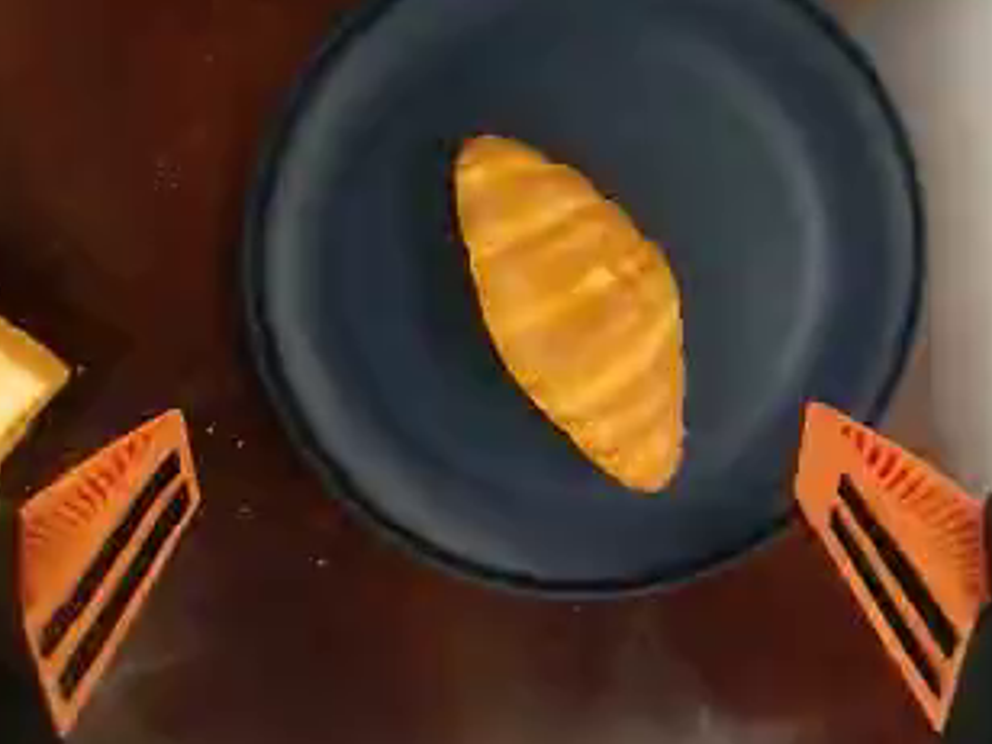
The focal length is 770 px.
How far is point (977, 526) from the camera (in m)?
0.13
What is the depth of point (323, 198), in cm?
28.9
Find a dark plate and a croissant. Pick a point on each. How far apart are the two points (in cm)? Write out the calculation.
Dark plate: pixel (668, 66), depth ≈ 29.4 cm
Croissant: pixel (574, 288), depth ≈ 26.3 cm
Gap in the image plane ≈ 9.3 cm
Depth gap = 29.4 - 26.3 = 3.1 cm
Distance = √(gap in the image plane² + depth gap²) = √(9.3² + 3.1²) = 9.8 cm
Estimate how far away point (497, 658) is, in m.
0.33
